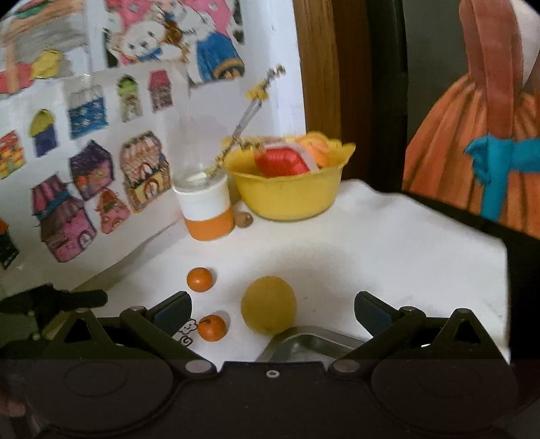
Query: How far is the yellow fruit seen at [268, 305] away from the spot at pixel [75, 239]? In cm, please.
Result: around 25.9 cm
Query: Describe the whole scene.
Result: A black gripper reaches over a white table with a round yellow-green fruit and some small orange round objects on it. Behind them are a white and orange cup and a yellow bowl with red and orange things inside. Colourful pictures of houses cover the white wall on the left.
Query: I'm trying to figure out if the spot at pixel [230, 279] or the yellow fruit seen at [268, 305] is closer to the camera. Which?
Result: the yellow fruit seen at [268, 305]
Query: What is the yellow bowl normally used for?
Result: Holding food
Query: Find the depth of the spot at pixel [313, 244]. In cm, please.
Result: around 35.4 cm
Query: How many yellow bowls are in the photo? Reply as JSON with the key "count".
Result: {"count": 1}
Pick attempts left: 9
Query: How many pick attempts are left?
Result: 9 attempts
